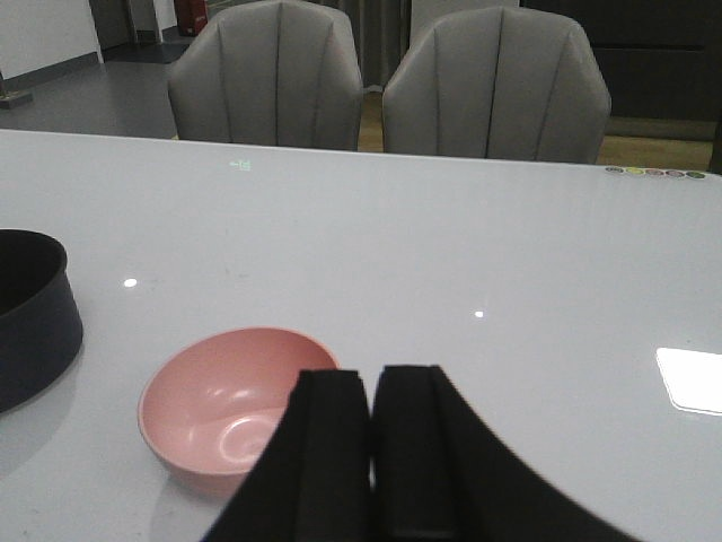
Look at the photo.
**Question:** how far away is pixel 235,19 from the camera in this shot
Reply in plain English.
**Answer:** Seen from the camera, pixel 235,19 lies at a depth of 1317 mm.

**Question:** I'd like to know the distance between pixel 612,503 and pixel 280,137. Reply in plain English.
**Answer:** distance from pixel 612,503 to pixel 280,137 is roughly 1191 mm

**Question:** If I'm looking through this camera, how far away is pixel 428,199? Reply in plain English.
**Answer:** The distance from the camera to pixel 428,199 is 757 mm.

**Question:** Depth check: which is nearer the camera, pixel 280,137 or pixel 98,443? Reply in plain English.
**Answer:** Comparing how far pixel 280,137 and pixel 98,443 are from the camera, the nearer is pixel 98,443.

**Question:** How far apart, point to point, are pixel 98,443 and pixel 703,220? Reply in plain English.
**Answer:** From pixel 98,443 to pixel 703,220 it is 705 mm.

**Question:** Estimate the depth separation of pixel 369,173 relative to pixel 612,503. Reply in plain English.
**Answer:** Subtracting the depth of pixel 612,503 from that of pixel 369,173 gives 469 mm.

**Question:** How far back from the lens is pixel 703,220? Reply in plain English.
**Answer:** The camera depth at pixel 703,220 is 696 mm.

